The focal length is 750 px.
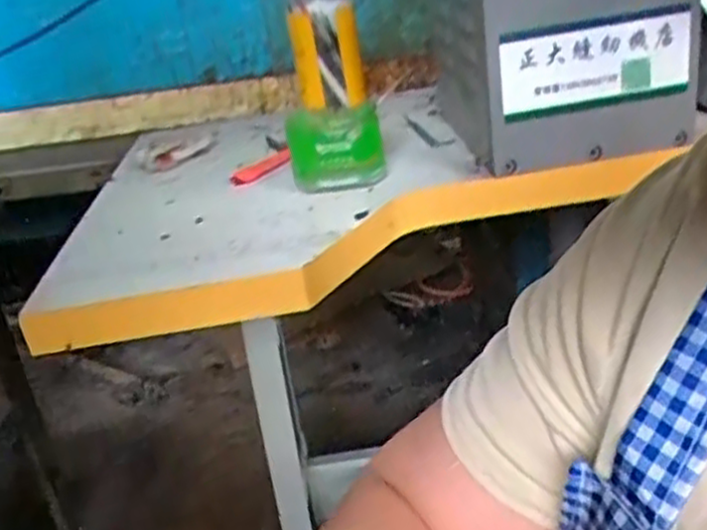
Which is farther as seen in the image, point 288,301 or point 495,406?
point 288,301

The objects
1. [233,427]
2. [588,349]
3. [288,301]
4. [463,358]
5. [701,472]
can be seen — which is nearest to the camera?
[701,472]

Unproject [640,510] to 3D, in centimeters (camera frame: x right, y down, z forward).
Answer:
(9.5, 8.1, 24.9)

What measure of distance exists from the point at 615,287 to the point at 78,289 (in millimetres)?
474

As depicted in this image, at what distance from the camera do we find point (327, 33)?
35.89 inches

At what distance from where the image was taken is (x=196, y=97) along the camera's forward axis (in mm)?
1221

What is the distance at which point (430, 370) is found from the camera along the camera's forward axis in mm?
2147

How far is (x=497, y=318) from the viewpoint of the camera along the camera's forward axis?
7.443 feet

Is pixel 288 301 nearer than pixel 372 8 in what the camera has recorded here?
Yes

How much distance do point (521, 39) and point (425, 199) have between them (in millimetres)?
163

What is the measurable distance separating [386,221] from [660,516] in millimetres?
455

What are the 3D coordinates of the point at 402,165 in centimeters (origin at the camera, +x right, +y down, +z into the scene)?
(5.1, -10.3, 77.4)

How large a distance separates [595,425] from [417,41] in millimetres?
1071

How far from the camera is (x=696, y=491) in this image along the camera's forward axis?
0.774 ft

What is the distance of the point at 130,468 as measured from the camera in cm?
158.1

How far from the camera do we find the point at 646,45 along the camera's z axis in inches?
26.12

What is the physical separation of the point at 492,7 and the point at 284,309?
1.014ft

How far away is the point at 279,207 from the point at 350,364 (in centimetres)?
137.7

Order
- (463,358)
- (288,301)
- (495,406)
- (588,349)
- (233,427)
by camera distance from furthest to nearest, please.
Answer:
(463,358)
(233,427)
(288,301)
(495,406)
(588,349)

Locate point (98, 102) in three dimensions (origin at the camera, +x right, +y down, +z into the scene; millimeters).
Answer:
(-423, -270, 1247)

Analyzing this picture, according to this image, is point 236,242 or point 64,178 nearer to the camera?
point 236,242

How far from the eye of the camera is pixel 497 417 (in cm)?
33.6

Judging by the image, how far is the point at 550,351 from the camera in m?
0.31
